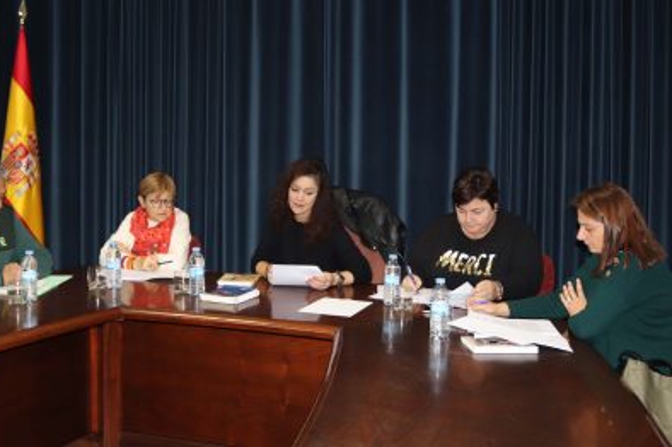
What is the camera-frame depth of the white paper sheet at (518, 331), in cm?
289.6
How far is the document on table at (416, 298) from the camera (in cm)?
340.1
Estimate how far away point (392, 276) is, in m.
3.330
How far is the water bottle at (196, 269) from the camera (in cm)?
364.6
